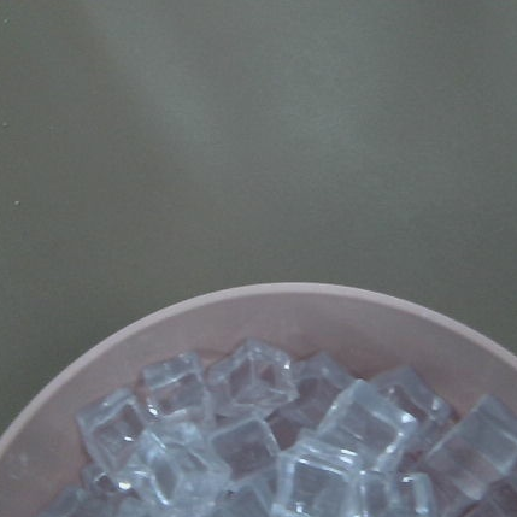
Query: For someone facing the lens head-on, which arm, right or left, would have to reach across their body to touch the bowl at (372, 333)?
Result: right
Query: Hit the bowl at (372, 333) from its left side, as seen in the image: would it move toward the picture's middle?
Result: no
